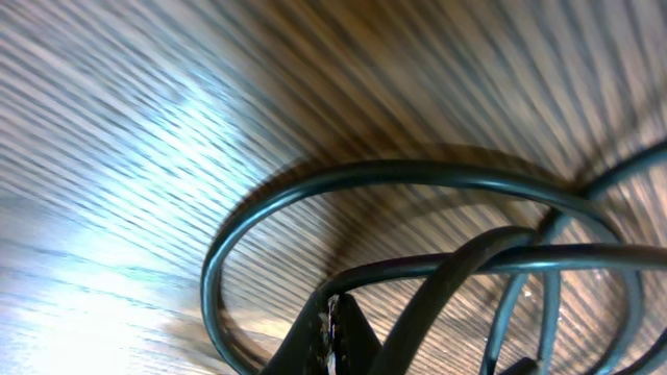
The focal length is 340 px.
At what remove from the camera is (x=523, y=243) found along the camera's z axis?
0.081 metres

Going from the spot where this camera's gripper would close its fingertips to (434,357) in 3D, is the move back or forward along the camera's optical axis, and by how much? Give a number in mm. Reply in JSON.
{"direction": "forward", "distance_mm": 36}

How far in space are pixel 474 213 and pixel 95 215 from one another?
92 millimetres

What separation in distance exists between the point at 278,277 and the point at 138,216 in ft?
0.133

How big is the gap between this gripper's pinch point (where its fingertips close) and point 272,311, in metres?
0.025

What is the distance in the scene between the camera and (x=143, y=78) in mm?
61

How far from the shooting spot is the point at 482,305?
10.8cm

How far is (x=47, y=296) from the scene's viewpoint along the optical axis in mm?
104

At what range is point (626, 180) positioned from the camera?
0.076 metres

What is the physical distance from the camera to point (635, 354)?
0.429 ft

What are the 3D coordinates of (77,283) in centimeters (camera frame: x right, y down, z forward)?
(-7.7, 2.9, 10.0)

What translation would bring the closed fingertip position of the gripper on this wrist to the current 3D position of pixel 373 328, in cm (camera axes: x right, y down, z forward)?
(1.4, 1.4, 2.1)

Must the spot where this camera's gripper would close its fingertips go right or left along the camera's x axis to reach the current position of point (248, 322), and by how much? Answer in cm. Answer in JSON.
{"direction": "left", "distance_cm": 2.8}

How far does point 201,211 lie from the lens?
3.20 inches

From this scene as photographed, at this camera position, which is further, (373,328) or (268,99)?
(373,328)

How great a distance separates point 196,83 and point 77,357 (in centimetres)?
13.3

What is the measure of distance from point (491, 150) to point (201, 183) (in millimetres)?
63

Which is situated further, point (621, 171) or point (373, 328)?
point (373, 328)

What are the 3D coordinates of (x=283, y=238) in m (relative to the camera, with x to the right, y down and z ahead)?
(-0.013, 0.013, 0.088)

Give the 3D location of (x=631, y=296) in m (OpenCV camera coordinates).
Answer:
(0.089, 0.033, 0.101)

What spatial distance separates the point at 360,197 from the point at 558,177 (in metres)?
0.045

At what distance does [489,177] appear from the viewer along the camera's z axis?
0.072 meters

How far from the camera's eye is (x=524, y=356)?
129 millimetres

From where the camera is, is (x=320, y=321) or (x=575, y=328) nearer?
(x=320, y=321)

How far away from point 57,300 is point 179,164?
76 mm
